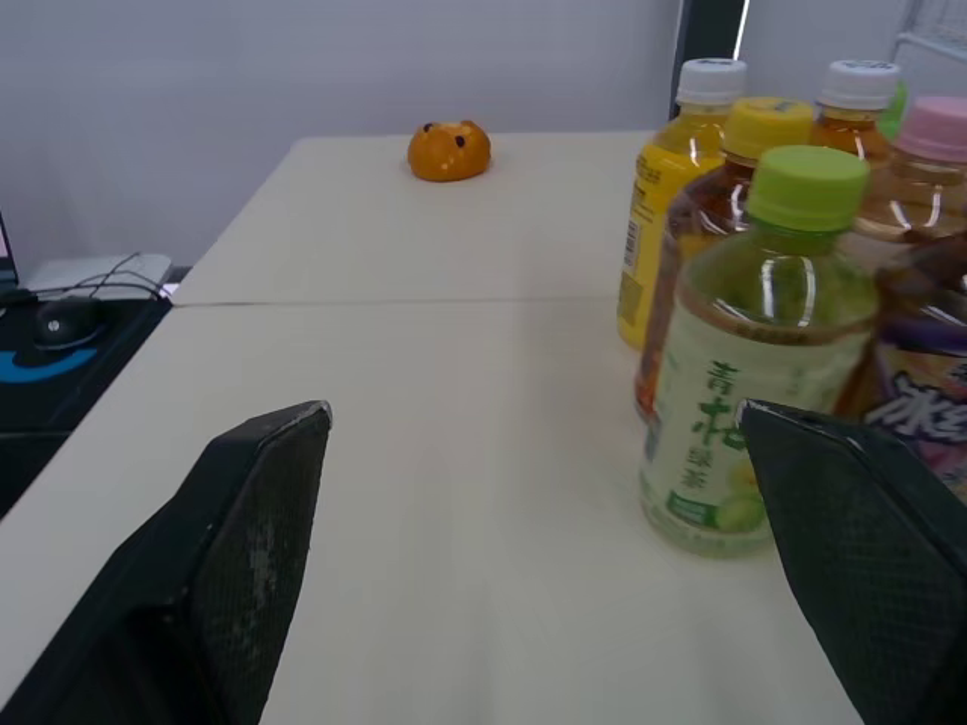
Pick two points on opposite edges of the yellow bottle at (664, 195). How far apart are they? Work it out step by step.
True span: about 13.9 cm
Edge pixels: (618, 302), (723, 59)
Apparent span = sqrt((723 - 618)^2 + (302 - 59)^2) = 265 px
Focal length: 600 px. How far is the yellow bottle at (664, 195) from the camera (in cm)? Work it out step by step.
Distance = focal length * true span / apparent span = 600 * 13.9 / 265 = 31.5 cm
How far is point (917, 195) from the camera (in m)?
0.221
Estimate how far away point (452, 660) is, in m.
0.213
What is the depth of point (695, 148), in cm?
28.6
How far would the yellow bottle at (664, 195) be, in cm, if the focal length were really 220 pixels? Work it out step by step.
Distance = focal length * true span / apparent span = 220 * 13.9 / 265 = 11.5 cm
